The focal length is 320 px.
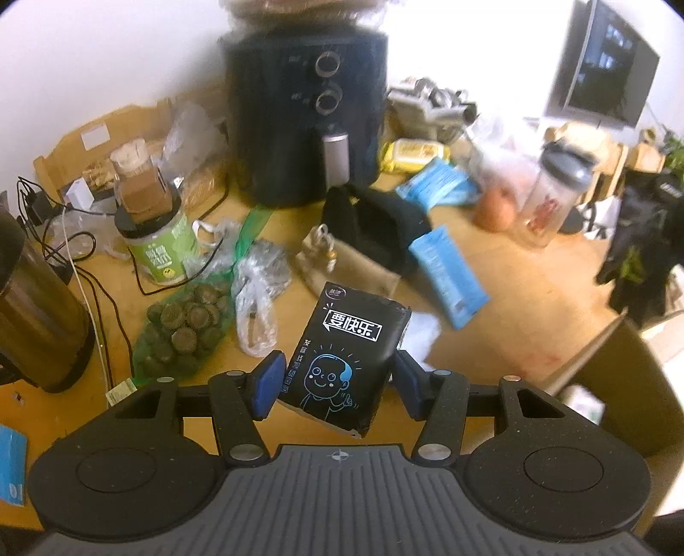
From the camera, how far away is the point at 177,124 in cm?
49.6

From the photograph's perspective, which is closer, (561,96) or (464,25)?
(464,25)

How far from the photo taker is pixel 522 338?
36.7 cm

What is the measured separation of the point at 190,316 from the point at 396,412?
247mm

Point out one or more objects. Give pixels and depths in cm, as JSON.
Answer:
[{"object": "black tissue pack", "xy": [345, 362], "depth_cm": 14.2}, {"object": "table", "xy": [534, 308], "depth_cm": 39.5}]

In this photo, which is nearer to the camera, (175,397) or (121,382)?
(175,397)

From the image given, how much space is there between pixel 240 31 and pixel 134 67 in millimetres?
368

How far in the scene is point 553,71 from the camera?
30.71 inches

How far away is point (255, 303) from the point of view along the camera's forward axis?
0.369 m

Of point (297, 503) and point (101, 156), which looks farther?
point (101, 156)

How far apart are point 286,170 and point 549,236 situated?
0.421 meters

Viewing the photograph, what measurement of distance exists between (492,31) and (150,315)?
1.085 metres

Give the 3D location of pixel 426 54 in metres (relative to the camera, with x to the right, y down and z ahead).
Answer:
(0.237, -0.621, 0.672)

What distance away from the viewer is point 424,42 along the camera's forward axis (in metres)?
0.640

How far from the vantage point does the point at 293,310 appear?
15.22 inches

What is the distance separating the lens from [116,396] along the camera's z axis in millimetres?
274

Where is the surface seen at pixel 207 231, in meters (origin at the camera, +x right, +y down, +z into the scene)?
(-0.204, -0.081, 0.460)

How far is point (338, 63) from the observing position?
314mm
